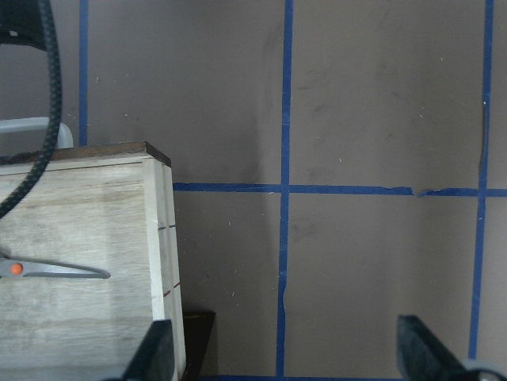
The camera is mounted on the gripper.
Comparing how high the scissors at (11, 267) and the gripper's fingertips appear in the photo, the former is higher.
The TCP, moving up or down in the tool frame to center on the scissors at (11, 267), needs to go 1.1 inches down.
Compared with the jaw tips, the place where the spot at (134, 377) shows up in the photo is lower.
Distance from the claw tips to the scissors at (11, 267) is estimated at 11.3 inches.
